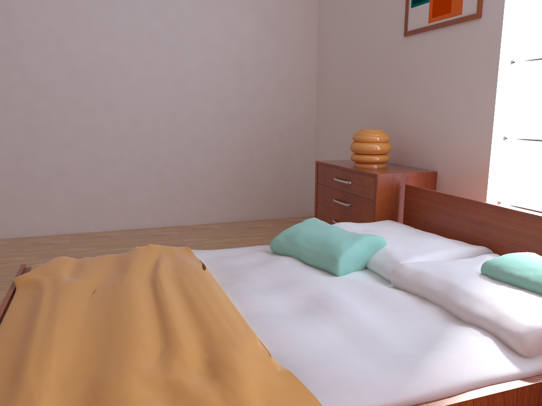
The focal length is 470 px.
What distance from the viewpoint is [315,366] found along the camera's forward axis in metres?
1.20

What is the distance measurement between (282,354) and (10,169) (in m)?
3.07

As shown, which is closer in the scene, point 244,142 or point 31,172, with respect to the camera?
point 31,172

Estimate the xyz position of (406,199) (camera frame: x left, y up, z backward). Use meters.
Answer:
(-0.77, 0.02, -2.66)

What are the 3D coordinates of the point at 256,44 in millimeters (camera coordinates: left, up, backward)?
(119, 1350, -3983)

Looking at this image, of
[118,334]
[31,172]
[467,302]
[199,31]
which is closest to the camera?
[118,334]

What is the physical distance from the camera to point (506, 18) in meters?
2.27

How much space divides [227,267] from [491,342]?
42.2 inches

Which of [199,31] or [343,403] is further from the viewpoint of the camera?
[199,31]

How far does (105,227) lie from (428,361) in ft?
10.4

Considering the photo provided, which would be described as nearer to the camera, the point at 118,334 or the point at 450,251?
the point at 118,334

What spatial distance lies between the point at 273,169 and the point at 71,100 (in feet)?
5.74

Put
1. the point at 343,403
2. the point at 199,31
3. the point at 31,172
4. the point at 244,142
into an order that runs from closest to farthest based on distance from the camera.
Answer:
the point at 343,403 < the point at 31,172 < the point at 199,31 < the point at 244,142

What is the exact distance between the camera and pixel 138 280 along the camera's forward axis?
68.4 inches

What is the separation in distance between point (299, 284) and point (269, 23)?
289 centimetres

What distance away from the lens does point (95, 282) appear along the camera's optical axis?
5.80ft

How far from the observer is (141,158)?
3.83m

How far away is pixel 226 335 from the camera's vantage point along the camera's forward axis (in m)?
1.29

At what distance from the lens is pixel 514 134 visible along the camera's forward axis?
95.3 inches

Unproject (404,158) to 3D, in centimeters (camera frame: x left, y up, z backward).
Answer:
(-87, 29, -307)

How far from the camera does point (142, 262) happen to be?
1.94 metres

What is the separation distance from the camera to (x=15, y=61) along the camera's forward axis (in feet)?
11.2

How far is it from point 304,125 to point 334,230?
90.3 inches
